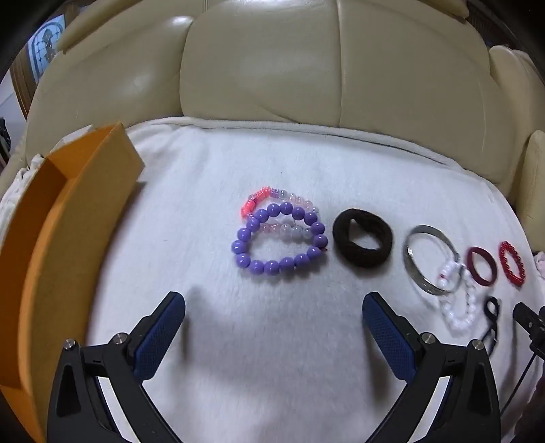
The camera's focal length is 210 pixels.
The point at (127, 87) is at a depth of 23 cm.
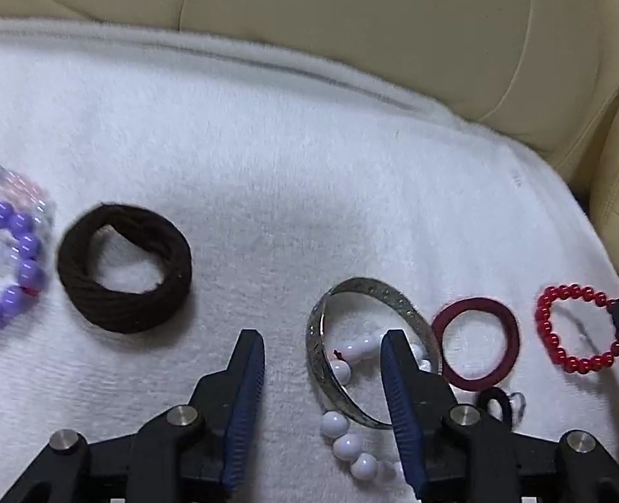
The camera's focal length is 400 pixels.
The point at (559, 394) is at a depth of 18 cm.
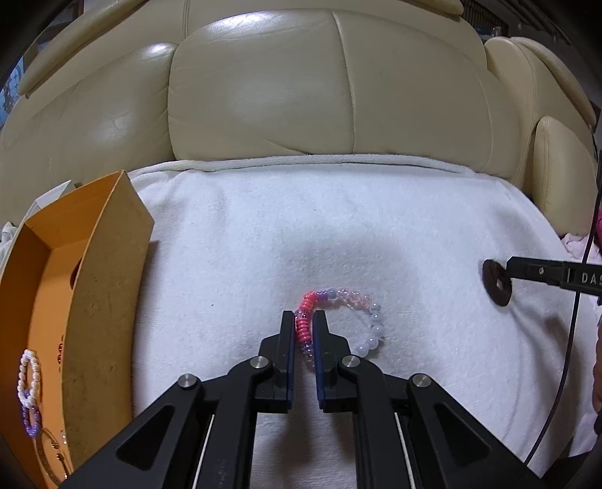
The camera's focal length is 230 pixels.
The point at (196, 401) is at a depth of 6 cm.
